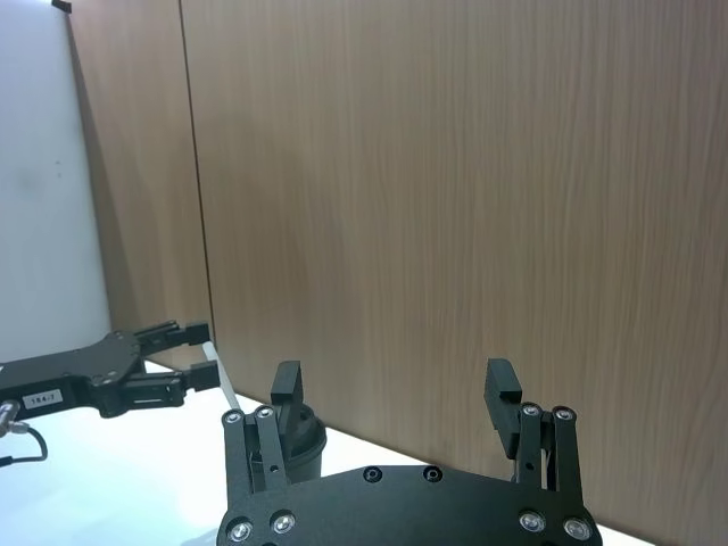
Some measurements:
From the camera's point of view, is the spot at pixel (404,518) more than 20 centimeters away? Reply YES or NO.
NO.
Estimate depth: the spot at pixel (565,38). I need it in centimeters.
36.1
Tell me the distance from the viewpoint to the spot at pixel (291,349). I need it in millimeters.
625
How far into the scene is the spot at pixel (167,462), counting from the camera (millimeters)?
537
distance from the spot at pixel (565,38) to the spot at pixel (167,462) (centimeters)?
60.9
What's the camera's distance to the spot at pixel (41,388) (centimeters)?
33.5
